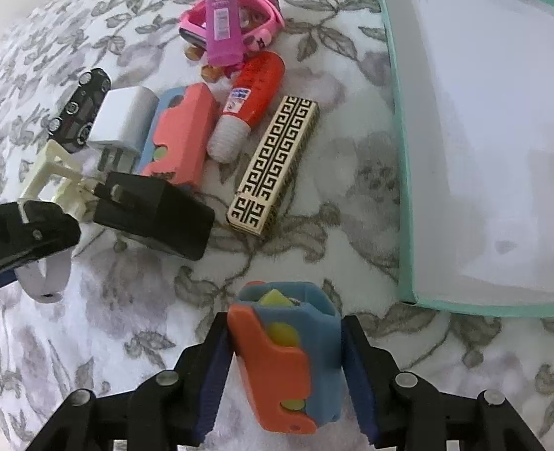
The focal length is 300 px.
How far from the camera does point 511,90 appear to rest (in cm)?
14.9

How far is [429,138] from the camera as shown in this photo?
15.2 cm

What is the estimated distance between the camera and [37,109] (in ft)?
0.799

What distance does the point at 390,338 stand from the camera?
5.28 inches

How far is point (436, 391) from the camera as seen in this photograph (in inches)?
2.47

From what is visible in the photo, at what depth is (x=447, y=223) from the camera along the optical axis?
140 mm

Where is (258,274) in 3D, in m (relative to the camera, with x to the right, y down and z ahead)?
(-0.009, 0.025, 0.154)

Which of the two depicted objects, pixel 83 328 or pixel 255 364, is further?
pixel 83 328

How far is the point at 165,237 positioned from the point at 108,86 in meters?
0.173

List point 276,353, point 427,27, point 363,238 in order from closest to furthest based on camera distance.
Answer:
1. point 276,353
2. point 363,238
3. point 427,27

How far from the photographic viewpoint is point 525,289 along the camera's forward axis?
0.123 m

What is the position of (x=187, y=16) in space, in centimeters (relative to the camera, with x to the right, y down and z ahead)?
(-5.9, -13.7, 15.9)

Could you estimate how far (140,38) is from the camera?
0.229 m

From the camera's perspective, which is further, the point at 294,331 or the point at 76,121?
the point at 76,121

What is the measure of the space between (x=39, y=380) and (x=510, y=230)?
342 millimetres

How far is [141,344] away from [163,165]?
10.3cm

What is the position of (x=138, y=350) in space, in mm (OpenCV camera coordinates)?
(-83, 73, 155)

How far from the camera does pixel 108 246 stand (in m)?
0.176

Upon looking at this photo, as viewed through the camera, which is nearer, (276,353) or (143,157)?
(276,353)

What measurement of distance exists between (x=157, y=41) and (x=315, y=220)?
21.8cm

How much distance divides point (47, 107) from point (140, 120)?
0.597 feet

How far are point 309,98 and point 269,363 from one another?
0.150m

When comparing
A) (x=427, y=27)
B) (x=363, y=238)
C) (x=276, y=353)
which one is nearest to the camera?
(x=276, y=353)
